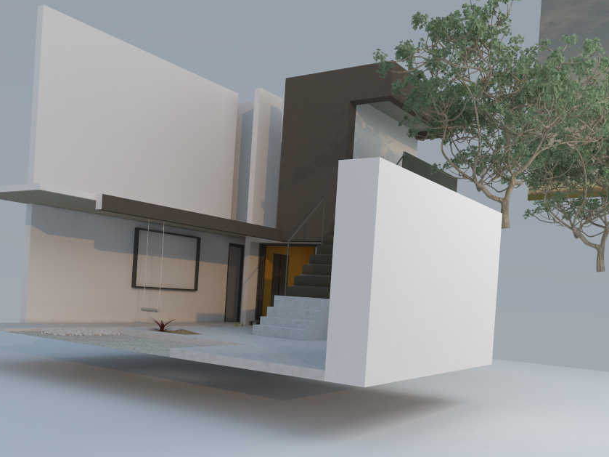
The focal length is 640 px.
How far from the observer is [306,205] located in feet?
47.9

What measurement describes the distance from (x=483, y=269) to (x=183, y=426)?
5.02 m

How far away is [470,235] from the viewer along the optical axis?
8.99m

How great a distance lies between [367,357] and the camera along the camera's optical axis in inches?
256

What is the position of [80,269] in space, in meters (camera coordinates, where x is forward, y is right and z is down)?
(12.58, -4.43, 0.80)

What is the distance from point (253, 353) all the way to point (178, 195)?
7.58m

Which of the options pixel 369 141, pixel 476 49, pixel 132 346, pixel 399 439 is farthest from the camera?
pixel 369 141

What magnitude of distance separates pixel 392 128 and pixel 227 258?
5.18m

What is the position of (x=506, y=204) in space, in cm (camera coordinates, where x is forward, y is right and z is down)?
(1205, 373, -43)

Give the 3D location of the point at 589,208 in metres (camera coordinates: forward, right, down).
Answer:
(18.70, 8.16, -0.54)

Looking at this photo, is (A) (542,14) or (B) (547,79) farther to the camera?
(A) (542,14)

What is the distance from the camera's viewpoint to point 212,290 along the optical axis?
15792 mm

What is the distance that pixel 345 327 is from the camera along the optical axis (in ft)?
21.8

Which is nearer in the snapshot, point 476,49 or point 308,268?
point 476,49

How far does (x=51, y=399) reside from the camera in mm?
7967

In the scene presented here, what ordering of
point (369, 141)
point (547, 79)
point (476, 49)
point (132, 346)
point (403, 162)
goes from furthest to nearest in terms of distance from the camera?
point (369, 141), point (403, 162), point (547, 79), point (476, 49), point (132, 346)

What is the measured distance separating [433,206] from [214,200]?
889 cm

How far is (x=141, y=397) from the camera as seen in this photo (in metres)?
8.54

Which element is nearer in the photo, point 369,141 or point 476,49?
point 476,49

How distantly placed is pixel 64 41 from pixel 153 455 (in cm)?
937

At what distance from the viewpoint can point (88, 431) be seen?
21.0 feet

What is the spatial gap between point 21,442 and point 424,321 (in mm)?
4614

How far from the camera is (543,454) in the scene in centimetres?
671
